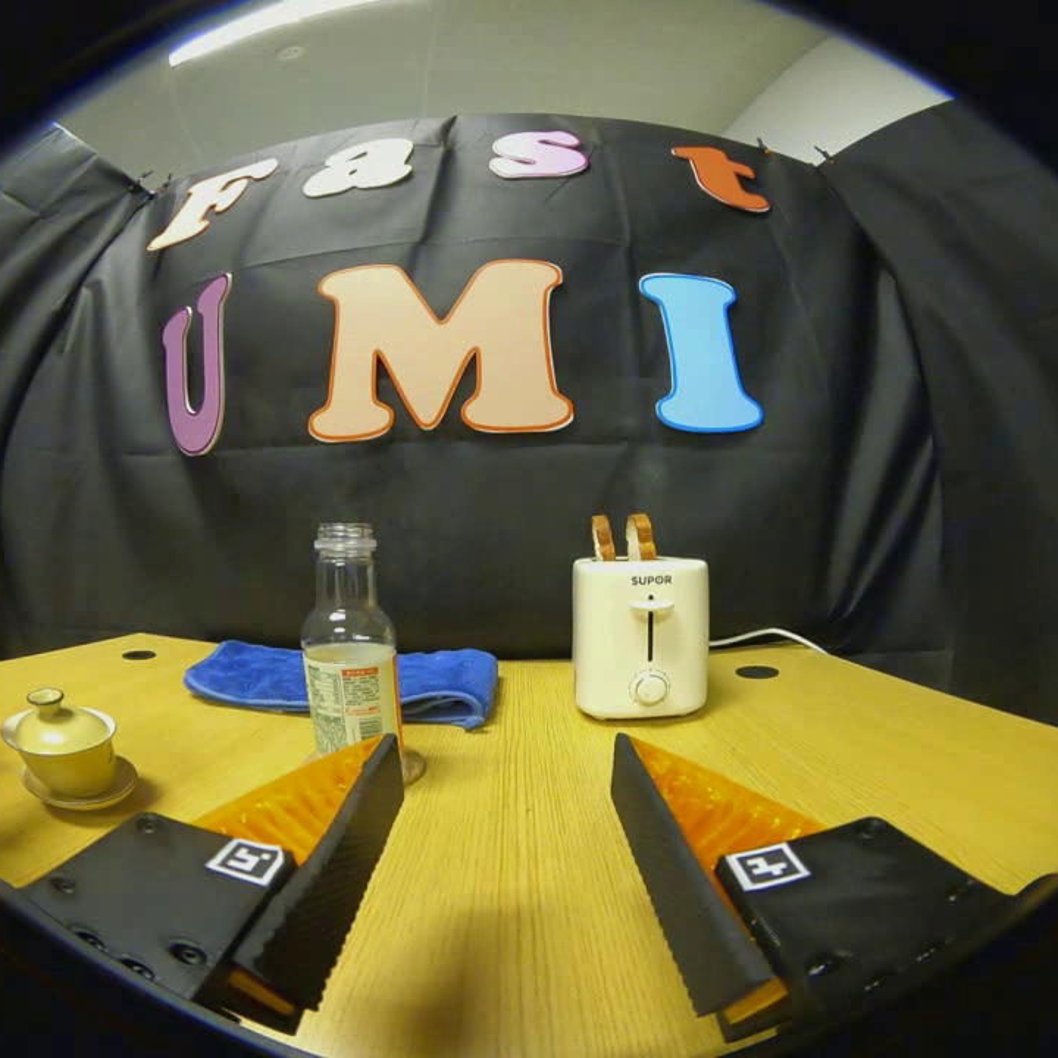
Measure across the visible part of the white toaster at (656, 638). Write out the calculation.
True size ≈ 12.2 cm
Edge pixels: (573, 638), (707, 638)
Apparent size = 707 − 573 = 134 px
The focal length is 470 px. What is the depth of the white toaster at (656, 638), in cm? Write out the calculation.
Depth = focal length × true size / apparent size = 470 × 12.2 / 134 = 42.8 cm
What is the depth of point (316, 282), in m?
0.632
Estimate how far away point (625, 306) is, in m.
0.610
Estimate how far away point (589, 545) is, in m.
0.632
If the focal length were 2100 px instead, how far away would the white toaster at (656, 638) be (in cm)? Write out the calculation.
Depth = focal length × true size / apparent size = 2100 × 12.2 / 134 = 191.2 cm
